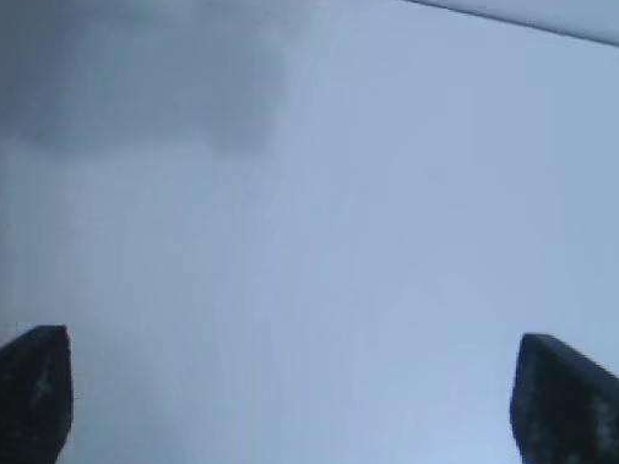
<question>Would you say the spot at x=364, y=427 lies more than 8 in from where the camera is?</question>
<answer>yep</answer>
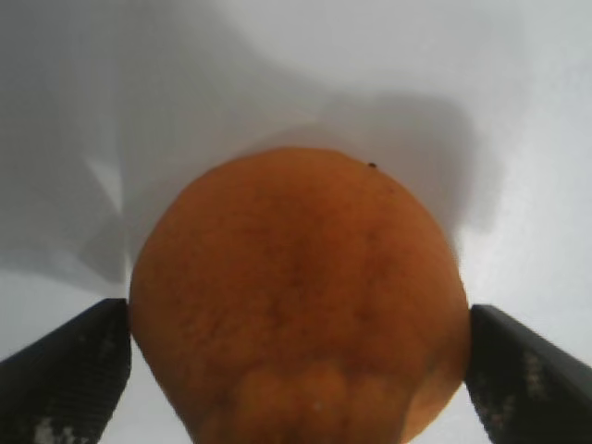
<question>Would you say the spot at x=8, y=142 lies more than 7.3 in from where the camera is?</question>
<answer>nope</answer>
